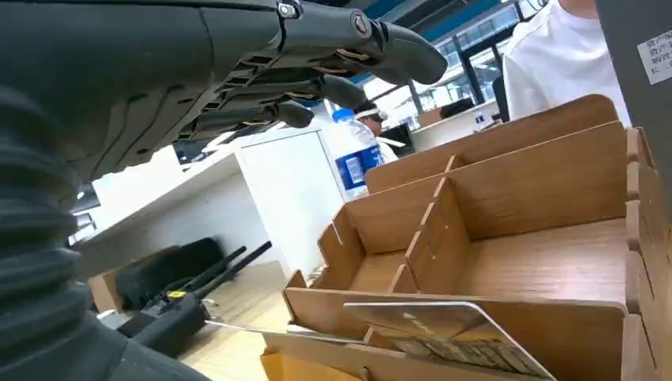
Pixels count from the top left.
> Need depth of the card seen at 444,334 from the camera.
4.2 inches
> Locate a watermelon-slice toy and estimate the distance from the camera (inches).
Watermelon-slice toy not found
